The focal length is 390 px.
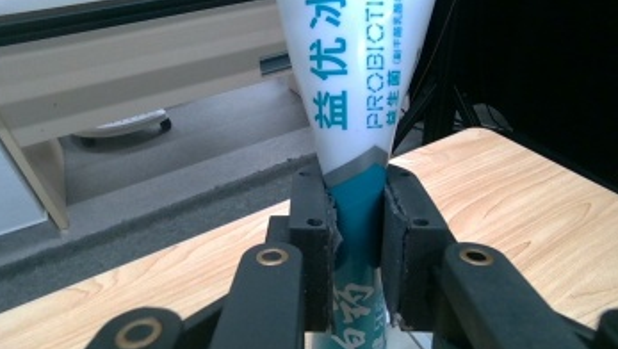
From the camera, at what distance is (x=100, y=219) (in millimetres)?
1335

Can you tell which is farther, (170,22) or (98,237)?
(98,237)

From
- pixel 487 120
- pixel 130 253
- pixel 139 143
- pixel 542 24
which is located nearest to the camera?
pixel 542 24

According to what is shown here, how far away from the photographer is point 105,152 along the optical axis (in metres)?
1.691

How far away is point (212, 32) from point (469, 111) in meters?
0.913

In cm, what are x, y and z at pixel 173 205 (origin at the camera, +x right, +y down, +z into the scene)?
(-48.0, 11.1, 137.7)

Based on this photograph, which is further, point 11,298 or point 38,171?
point 38,171

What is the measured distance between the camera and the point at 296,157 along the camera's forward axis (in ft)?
5.120

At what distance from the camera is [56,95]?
1.119m

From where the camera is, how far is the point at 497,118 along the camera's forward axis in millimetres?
1408

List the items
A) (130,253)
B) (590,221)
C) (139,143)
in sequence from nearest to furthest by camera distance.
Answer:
(590,221) → (130,253) → (139,143)

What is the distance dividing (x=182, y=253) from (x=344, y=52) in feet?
1.131

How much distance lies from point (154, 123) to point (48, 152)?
16.56 inches

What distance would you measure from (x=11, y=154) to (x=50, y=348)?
1.082 meters

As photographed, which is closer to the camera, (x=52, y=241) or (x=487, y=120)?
(x=52, y=241)

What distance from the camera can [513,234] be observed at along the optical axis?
0.371 m

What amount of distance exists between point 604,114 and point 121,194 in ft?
5.141

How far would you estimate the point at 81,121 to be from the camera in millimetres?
1187

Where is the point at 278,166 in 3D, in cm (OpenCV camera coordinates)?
(-11.9, -3.2, 153.3)

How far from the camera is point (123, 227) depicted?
4.322 feet

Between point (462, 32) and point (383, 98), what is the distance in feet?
4.416

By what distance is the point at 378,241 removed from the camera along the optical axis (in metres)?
0.095

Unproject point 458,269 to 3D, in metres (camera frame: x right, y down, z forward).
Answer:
(0.026, 0.017, 0.067)
